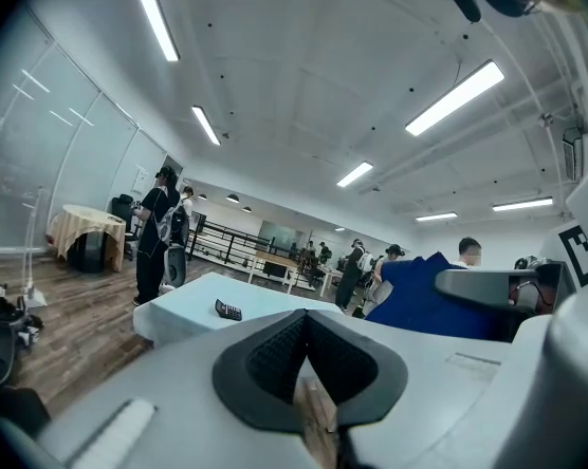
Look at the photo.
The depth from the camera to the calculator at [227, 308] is 2.5 ft.
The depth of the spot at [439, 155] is 6.7 ft.
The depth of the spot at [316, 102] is 7.7 ft.
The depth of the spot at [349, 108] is 7.3 ft.
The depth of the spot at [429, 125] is 3.8 ft.
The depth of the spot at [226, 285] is 3.8 ft.
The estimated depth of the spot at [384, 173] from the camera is 11.3 ft.
